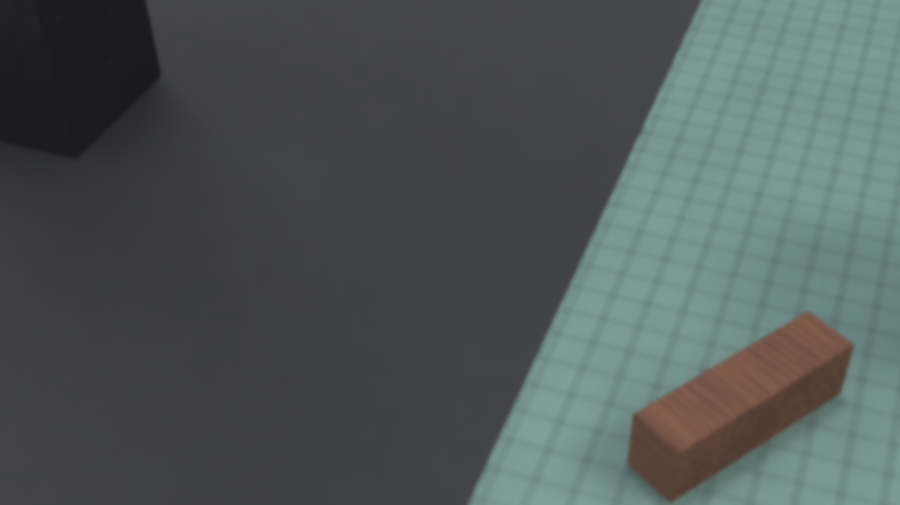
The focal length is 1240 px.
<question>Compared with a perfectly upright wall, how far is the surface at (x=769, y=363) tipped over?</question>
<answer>90 degrees</answer>
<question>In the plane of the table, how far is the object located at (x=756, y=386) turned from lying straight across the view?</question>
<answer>35 degrees</answer>
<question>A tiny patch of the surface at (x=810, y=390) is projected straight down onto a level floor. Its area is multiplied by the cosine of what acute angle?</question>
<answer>90 degrees</answer>
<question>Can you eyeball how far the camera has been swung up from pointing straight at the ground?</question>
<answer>50 degrees</answer>
